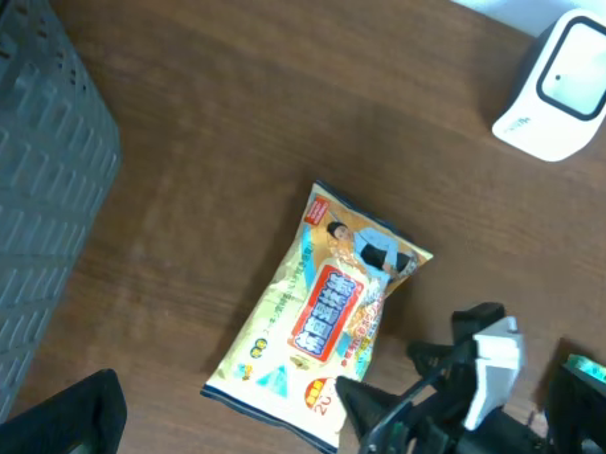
how far forward must the claw go to be level with the grey lattice crate @ column 17, row 151
Report lengths in inches.
6.2 in
to reach the bag @ column 303, row 343 do the jaws go right? (yes/no)
no
remaining end effector advance to the bag @ column 303, row 343? Report lengths in inches.
9.6 in
to point at the grey lattice crate @ column 17, row 151 how must the gripper move in left right and up down
Report lengths in inches.
6.8 in left; 0.5 in up
